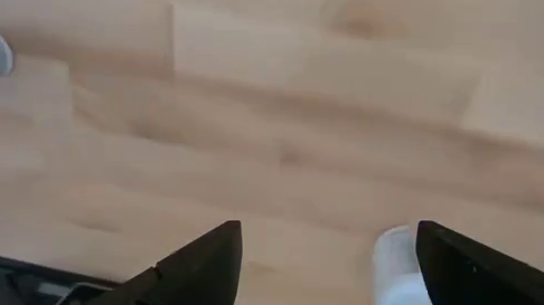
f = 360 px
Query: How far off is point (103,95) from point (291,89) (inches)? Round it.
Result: Roughly 5 in.
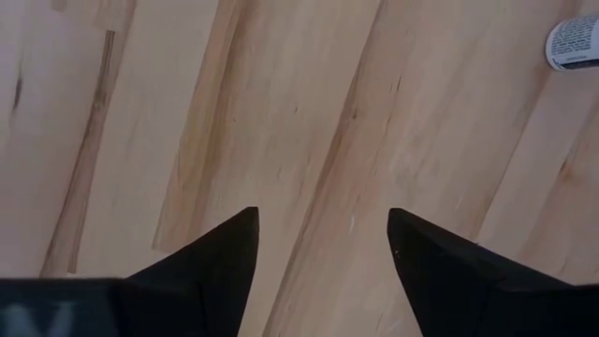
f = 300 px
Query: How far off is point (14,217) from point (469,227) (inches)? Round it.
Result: Roughly 12 in.
